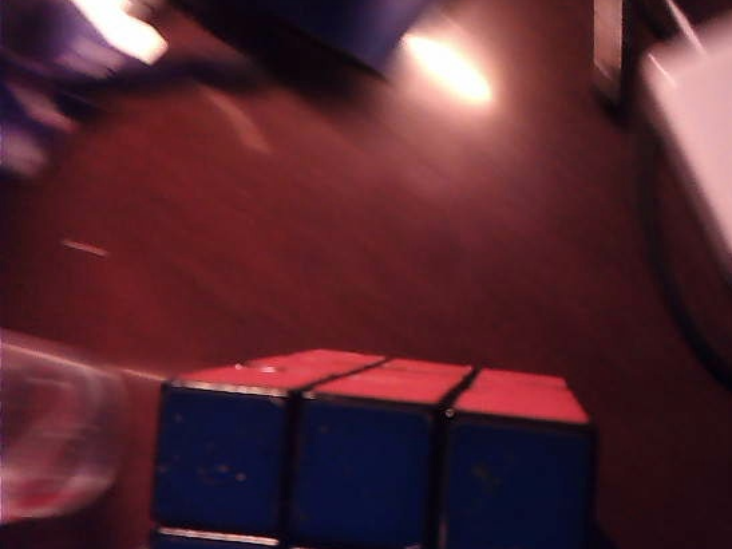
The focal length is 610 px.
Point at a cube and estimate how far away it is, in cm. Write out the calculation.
Position in the image: (518, 467)
Edge pixels: (444, 468), (592, 479)
Size in pixels = √((592 - 444)² + (479 - 468)²) = 148 px
Real size ≈ 1.8 cm
Distance from the camera = focal length · real size / size in pixels = 610 · 1.8 / 148 = 7.4 cm
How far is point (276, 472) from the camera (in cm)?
7.8
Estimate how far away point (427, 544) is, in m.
0.075
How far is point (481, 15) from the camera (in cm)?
26.3
